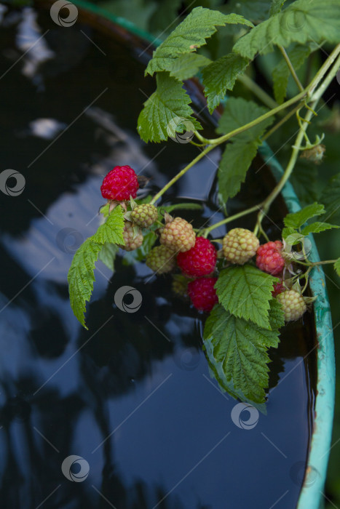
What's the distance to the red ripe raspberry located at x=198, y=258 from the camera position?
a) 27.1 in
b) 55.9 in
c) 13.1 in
c
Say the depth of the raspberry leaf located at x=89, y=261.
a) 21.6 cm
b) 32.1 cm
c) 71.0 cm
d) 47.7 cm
b
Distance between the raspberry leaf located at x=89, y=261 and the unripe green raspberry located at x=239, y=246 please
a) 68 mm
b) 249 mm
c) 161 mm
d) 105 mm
a
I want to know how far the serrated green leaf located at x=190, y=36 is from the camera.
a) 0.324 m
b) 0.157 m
a
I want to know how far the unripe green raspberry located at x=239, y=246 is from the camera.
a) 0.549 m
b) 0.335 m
b
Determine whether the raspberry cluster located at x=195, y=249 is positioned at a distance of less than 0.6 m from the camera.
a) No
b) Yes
b
